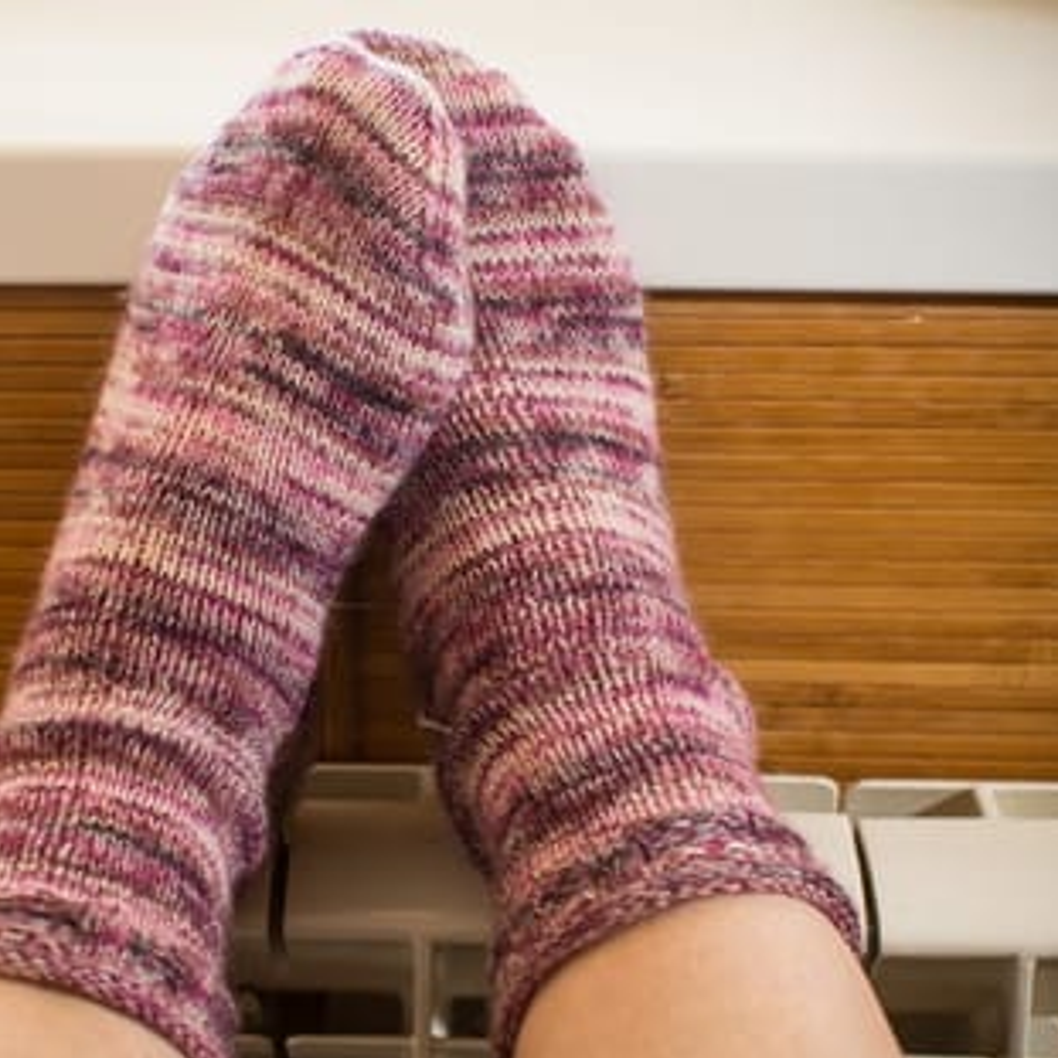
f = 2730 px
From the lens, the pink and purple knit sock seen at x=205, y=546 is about 774 millimeters away.
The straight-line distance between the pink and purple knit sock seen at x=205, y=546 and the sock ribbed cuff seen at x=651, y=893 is 168 millimeters.
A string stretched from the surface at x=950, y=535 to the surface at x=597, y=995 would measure 176 millimeters.
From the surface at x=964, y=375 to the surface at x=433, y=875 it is 198 millimeters.
